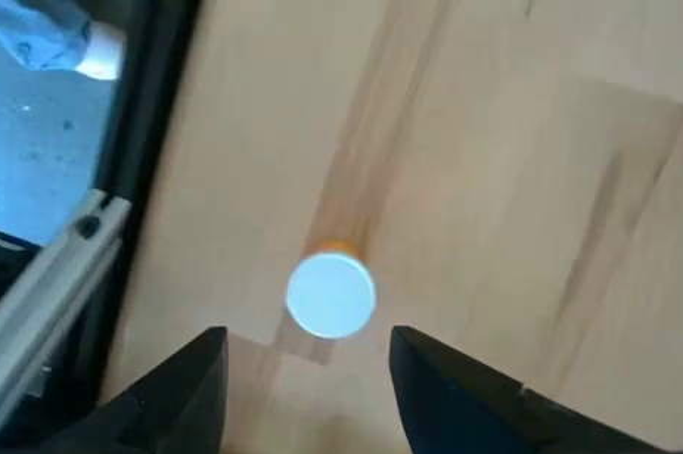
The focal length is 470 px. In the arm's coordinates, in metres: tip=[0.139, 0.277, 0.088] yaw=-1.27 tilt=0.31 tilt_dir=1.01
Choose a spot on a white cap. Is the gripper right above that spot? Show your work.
White cap: at (329, 294)
Spot straight below the gripper: (334, 308)
Offset right in the picture ~ -0.002 m
Offset up in the picture ~ 0.005 m
Picture right, in the arm's axes = (cos(yaw), sin(yaw)) = (cos(-1.27), sin(-1.27)) = (0.296, -0.955)
Picture up, in the arm's axes = (-sin(yaw), cos(yaw)) = (0.955, 0.296)
Move = offset right * picture right + offset up * picture up = -0.002 * (0.296, -0.955) + 0.005 * (0.955, 0.296) = (0.004, 0.003) m
New position = tip + move = (0.139, 0.277) + (0.004, 0.003) = (0.143, 0.280) m
Distance to move = sqrt(0.004**2 + 0.003**2) = 0.005 m
Lined up (within 0.02 m)? 0.005 < 0.02, so yes
